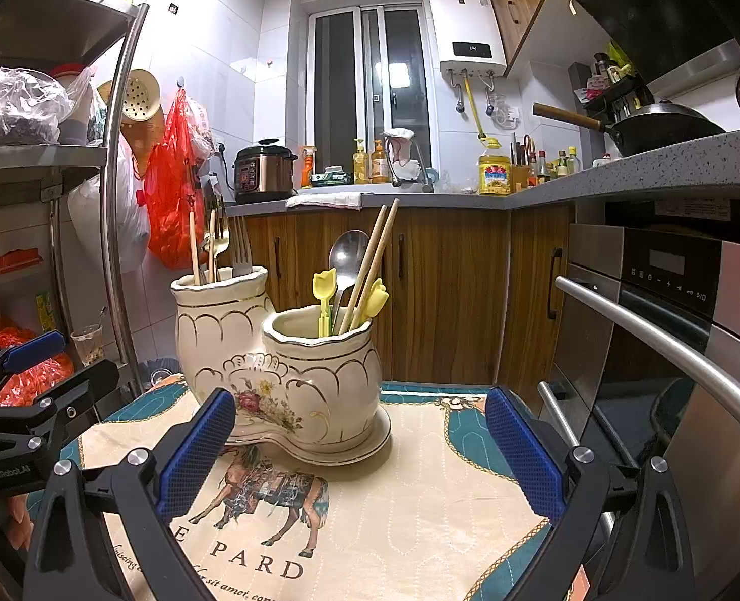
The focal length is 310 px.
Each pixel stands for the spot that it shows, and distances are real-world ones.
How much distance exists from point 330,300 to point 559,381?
52.0cm

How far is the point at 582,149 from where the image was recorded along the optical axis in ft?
3.41

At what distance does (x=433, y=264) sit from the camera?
1.04 meters

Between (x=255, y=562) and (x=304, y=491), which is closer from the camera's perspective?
(x=255, y=562)

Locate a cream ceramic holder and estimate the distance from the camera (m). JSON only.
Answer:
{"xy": [280, 373], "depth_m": 0.201}

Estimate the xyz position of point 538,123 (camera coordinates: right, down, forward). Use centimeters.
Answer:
(77.7, -80.9, 109.5)

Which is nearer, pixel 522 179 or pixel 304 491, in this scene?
pixel 304 491

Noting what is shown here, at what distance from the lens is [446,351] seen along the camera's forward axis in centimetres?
111.7

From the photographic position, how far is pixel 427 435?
0.26 metres

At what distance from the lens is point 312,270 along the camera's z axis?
112.4 cm

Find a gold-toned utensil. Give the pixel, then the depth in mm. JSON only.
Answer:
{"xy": [220, 242], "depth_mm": 268}

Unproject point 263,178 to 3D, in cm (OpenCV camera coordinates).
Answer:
(-44.4, -51.6, 118.2)

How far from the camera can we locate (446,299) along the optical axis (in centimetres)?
106.7

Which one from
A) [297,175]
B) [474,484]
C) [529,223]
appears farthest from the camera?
[297,175]

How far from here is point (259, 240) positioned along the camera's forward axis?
113.0 cm

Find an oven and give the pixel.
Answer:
[663,318]

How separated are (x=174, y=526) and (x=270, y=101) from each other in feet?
5.94

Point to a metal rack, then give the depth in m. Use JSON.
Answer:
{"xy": [108, 187], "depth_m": 0.400}

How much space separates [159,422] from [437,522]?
0.921ft

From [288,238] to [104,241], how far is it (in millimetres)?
729

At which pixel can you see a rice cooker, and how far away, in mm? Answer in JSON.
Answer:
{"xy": [264, 169], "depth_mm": 1175}

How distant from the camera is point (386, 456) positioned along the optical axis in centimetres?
23.6

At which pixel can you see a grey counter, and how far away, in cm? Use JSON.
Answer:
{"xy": [411, 199], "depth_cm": 97.9}
